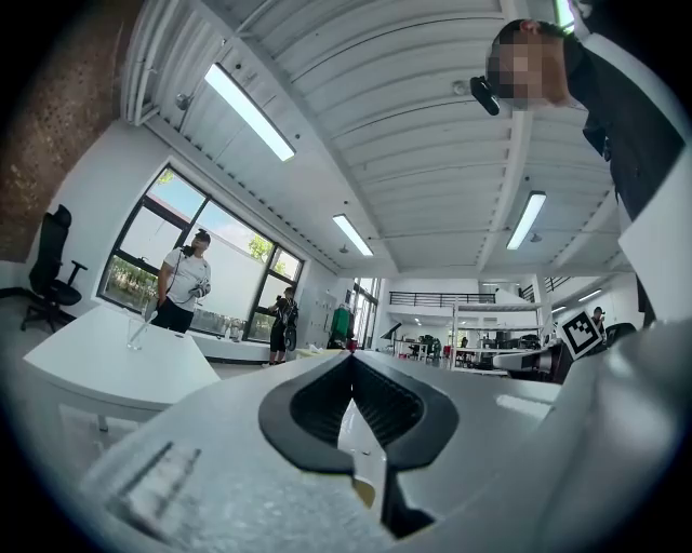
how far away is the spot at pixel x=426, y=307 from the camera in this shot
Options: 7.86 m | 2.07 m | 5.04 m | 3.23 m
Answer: 5.04 m
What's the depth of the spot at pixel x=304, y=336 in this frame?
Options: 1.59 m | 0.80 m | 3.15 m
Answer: 3.15 m
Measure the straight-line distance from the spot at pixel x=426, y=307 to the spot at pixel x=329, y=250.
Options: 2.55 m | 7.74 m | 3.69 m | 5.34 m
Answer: 3.69 m
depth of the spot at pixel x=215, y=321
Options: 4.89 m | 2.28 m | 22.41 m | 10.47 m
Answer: 2.28 m
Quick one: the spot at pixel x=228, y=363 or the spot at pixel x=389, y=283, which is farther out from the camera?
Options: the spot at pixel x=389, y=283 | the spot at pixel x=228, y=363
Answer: the spot at pixel x=389, y=283
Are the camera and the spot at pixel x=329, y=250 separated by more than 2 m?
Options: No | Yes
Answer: Yes
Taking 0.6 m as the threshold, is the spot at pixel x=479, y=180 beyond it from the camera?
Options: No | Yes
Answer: Yes
